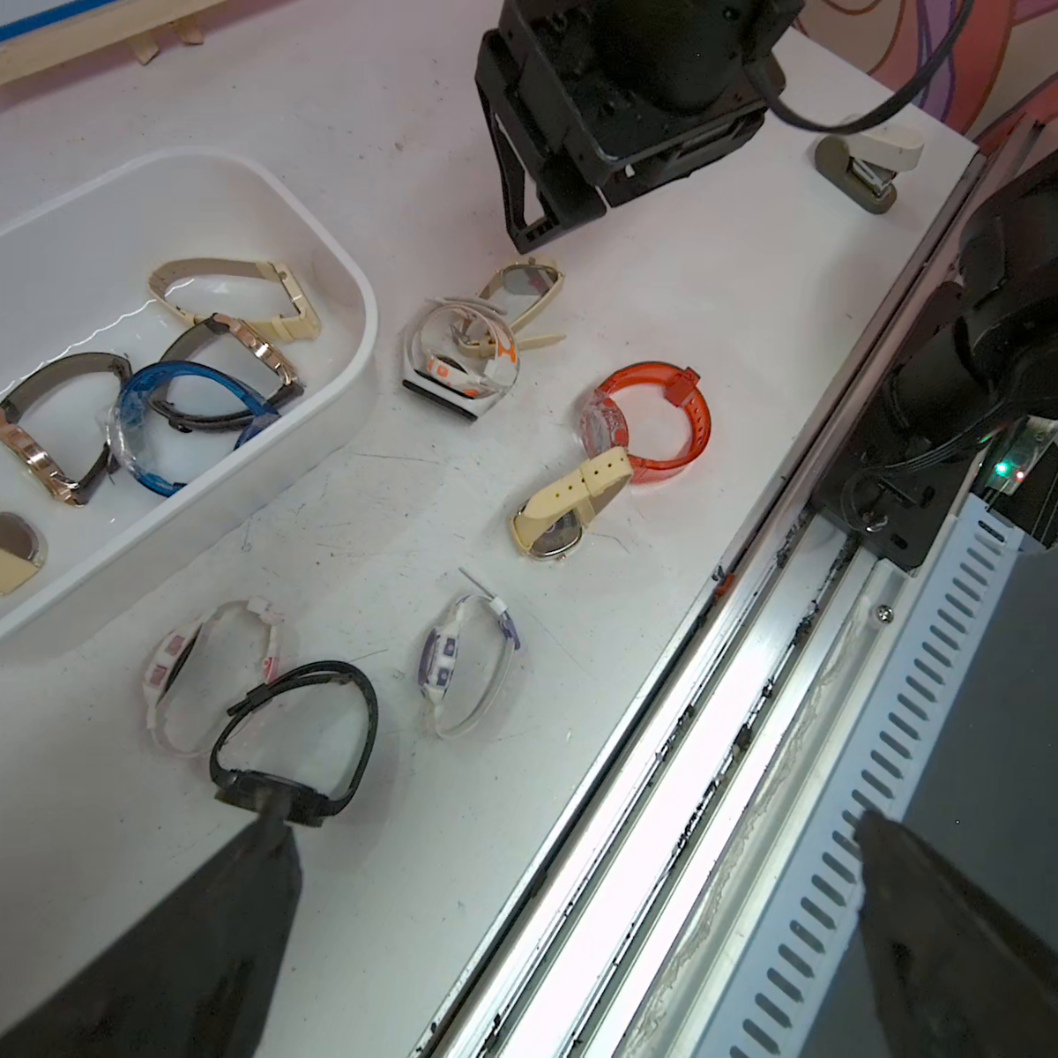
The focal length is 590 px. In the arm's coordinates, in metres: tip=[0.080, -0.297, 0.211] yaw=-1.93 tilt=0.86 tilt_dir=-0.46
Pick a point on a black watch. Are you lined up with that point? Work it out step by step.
Black watch: pixel (269, 790)
Spot straight below the gripper: (517, 803)
Offset right in the image ≈ -0.100 m
Offset up in the image ≈ 0.006 m
Image right, in the arm's axes = (cos(yaw), sin(yaw)) = (cos(-1.93), sin(-1.93)) = (-0.352, -0.936)
Image up, in the arm's axes = (-sin(yaw), cos(yaw)) = (0.936, -0.352)
Move = offset right × image right + offset up × image up = -0.100 × (-0.352, -0.936) + 0.006 × (0.936, -0.352) = (0.041, 0.091) m
Target = tip + move = (0.080, -0.297) + (0.041, 0.091) = (0.121, -0.206) m
Distance to move = √(0.041² + 0.091²) = 0.100 m
Lined up (within 0.02 m)? 0.100 ≥ 0.02, so no
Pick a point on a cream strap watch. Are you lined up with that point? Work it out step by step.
Cream strap watch: pixel (572, 496)
Spot straight below the gripper: (517, 803)
Offset right in the image ≈ 0.020 m
Offset up in the image ≈ 0.124 m
Image right, in the arm's axes = (cos(yaw), sin(yaw)) = (cos(-1.93), sin(-1.93)) = (-0.352, -0.936)
Image up, in the arm's axes = (-sin(yaw), cos(yaw)) = (0.936, -0.352)
Move = offset right × image right + offset up × image up = 0.020 × (-0.352, -0.936) + 0.124 × (0.936, -0.352) = (0.109, -0.062) m
Target = tip + move = (0.080, -0.297) + (0.109, -0.062) = (0.189, -0.359) m
Distance to move = √(0.109² + (-0.062)²) = 0.125 m
Lined up (within 0.02 m)? 0.125 ≥ 0.02, so no
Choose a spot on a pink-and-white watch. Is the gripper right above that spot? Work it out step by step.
Pink-and-white watch: pixel (169, 663)
Spot straight below the gripper: (517, 803)
Offset right in the image ≈ -0.150 m
Offset up in the image ≈ 0.054 m
Image right, in the arm's axes = (cos(yaw), sin(yaw)) = (cos(-1.93), sin(-1.93)) = (-0.352, -0.936)
Image up, in the arm's axes = (-sin(yaw), cos(yaw)) = (0.936, -0.352)
Move = offset right × image right + offset up × image up = -0.150 × (-0.352, -0.936) + 0.054 × (0.936, -0.352) = (0.103, 0.121) m
Target = tip + move = (0.080, -0.297) + (0.103, 0.121) = (0.183, -0.176) m
Distance to move = √(0.103² + 0.121²) = 0.159 m
Lined up (within 0.02 m)? 0.159 ≥ 0.02, so no
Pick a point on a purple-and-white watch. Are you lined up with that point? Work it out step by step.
Purple-and-white watch: pixel (442, 663)
Spot straight below the gripper: (517, 803)
Offset right in the image ≈ -0.037 m
Offset up in the image ≈ 0.056 m
Image right, in the arm's axes = (cos(yaw), sin(yaw)) = (cos(-1.93), sin(-1.93)) = (-0.352, -0.936)
Image up, in the arm's axes = (-sin(yaw), cos(yaw)) = (0.936, -0.352)
Move = offset right × image right + offset up × image up = -0.037 × (-0.352, -0.936) + 0.056 × (0.936, -0.352) = (0.065, 0.015) m
Target = tip + move = (0.080, -0.297) + (0.065, 0.015) = (0.145, -0.282) m
Distance to move = √(0.065² + 0.015²) = 0.067 m
Lined up (within 0.02 m)? 0.067 ≥ 0.02, so no
